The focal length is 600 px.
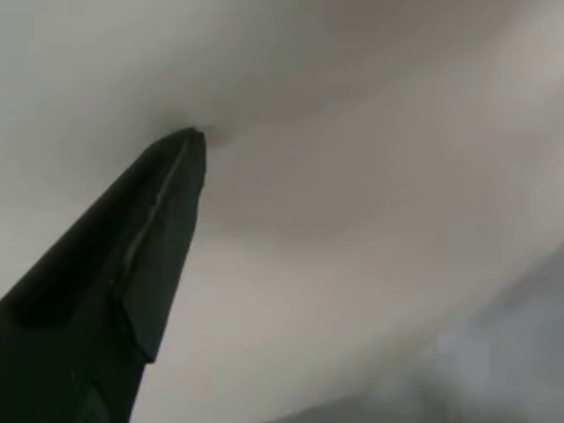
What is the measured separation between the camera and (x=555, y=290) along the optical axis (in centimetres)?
59.2

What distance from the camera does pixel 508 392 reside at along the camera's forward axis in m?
0.60

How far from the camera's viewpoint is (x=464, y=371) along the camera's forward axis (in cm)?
63.3

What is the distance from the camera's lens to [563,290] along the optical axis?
58.8 centimetres

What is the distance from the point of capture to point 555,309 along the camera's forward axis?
23.17 inches

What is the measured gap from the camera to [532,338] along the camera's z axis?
1.962 feet
